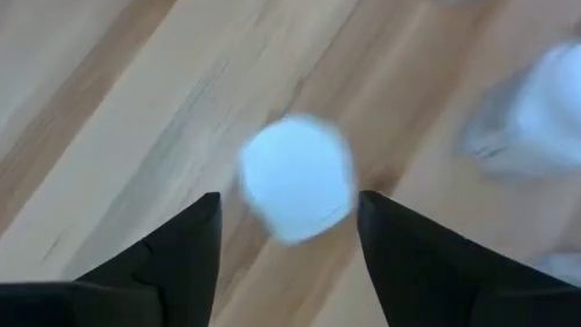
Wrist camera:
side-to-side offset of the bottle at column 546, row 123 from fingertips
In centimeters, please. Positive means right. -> +10.8
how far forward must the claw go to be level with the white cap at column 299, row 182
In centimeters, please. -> 2.8
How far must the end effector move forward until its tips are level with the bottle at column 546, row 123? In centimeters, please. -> 5.0
